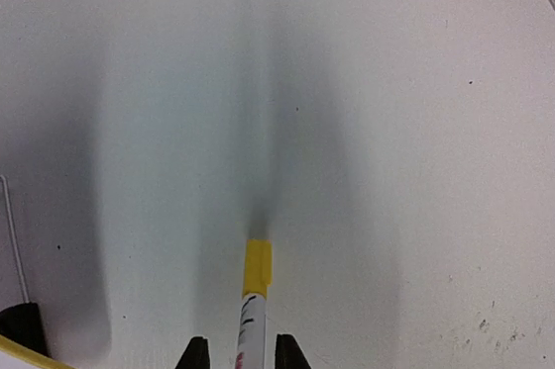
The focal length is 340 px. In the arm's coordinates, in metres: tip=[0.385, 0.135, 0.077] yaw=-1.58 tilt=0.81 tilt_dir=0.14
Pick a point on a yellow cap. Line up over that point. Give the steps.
Yellow cap: pixel (258, 262)
Going straight down, the gripper lands at: (270, 323)
Gap right in the image ≈ -0.005 m
Gap up in the image ≈ 0.032 m
Image right, in the arm's axes = (cos(yaw), sin(yaw)) = (cos(-1.58), sin(-1.58)) = (-0.009, -1.000)
Image up, in the arm's axes = (-sin(yaw), cos(yaw)) = (1.000, -0.009)
Move = gap right × image right + gap up × image up = -0.005 × (-0.009, -1.000) + 0.032 × (1.000, -0.009) = (0.032, 0.005) m
New position = tip + move = (0.385, 0.135) + (0.032, 0.005) = (0.417, 0.140) m
Distance to move = √(0.032² + 0.005²) = 0.032 m
Lined up already (within 0.02 m)? 0.032 ≥ 0.02, so no
